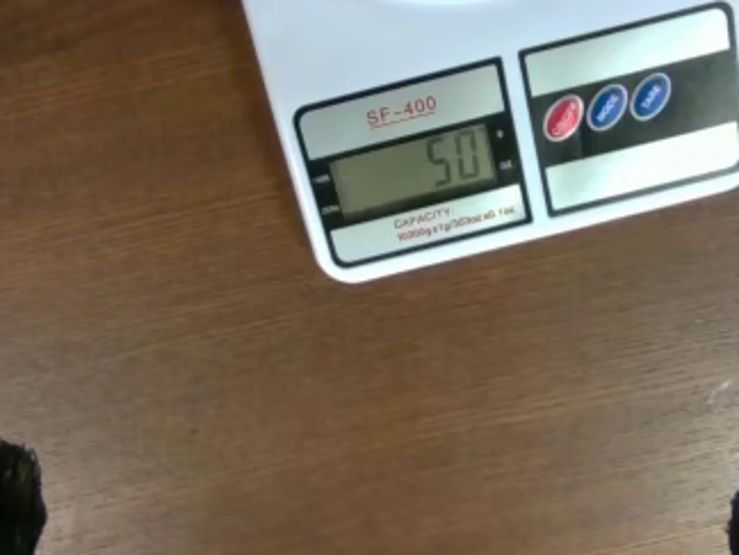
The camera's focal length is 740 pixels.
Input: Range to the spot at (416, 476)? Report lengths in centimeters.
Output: Maybe 28.7 centimeters.
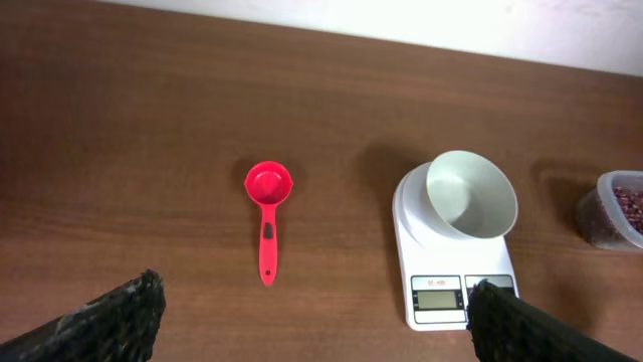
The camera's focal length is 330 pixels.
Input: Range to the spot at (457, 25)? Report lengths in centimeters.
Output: Maybe 62.0 centimeters.
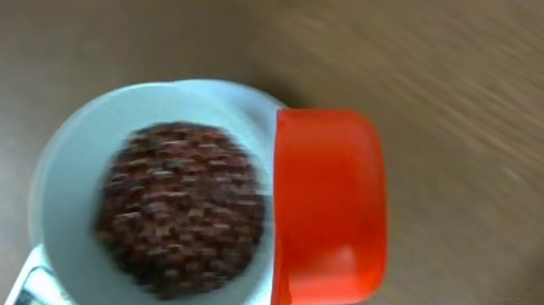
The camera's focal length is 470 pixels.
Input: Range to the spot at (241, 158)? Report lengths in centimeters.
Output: Maybe 24.9 centimeters.
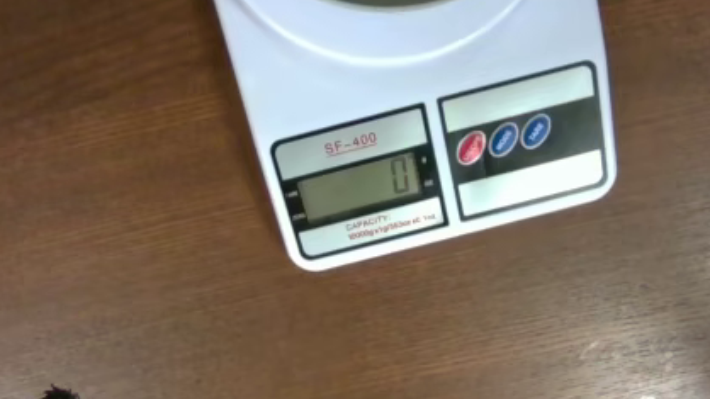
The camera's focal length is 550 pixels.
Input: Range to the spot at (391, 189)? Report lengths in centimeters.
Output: Maybe 24.5 centimeters.
